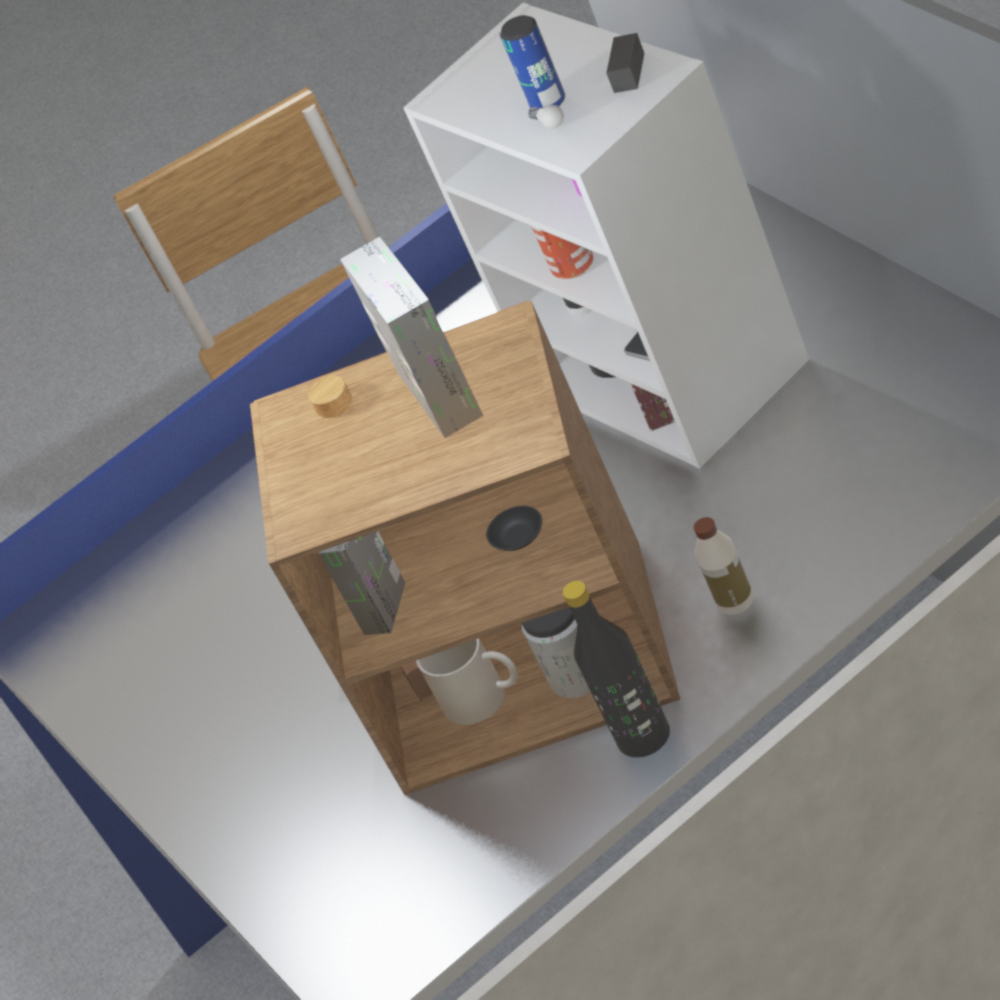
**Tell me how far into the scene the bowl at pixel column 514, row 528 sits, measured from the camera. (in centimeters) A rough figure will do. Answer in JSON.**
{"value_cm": 362}

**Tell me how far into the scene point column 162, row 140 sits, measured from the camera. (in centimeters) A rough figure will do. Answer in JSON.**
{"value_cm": 668}

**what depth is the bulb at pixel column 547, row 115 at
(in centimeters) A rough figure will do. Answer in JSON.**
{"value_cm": 364}

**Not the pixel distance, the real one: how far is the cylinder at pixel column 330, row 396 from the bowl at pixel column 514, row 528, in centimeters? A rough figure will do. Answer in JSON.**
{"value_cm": 31}

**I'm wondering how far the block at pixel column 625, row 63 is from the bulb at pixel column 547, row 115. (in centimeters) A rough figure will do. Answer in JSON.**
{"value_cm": 13}

